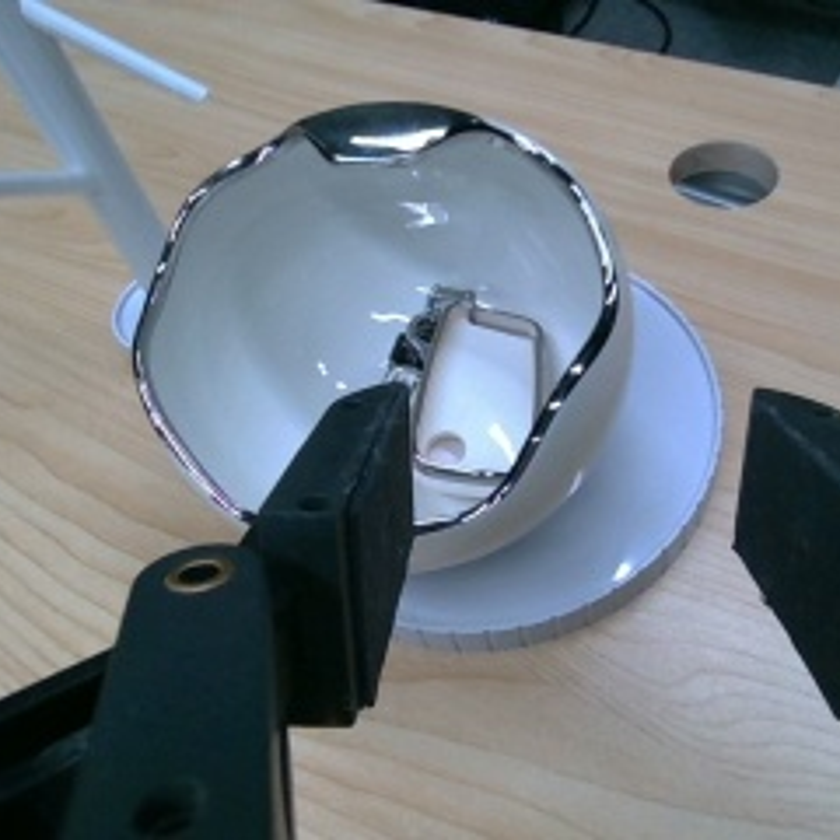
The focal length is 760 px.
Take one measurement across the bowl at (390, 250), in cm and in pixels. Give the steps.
Physical span ≈ 13.4 cm
Edges: (162, 258), (618, 395)
Span in pixels = √((618 - 162)² + (395 - 258)²) = 476 px
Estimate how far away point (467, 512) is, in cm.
18.3
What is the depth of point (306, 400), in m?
0.259
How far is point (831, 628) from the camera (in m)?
0.082
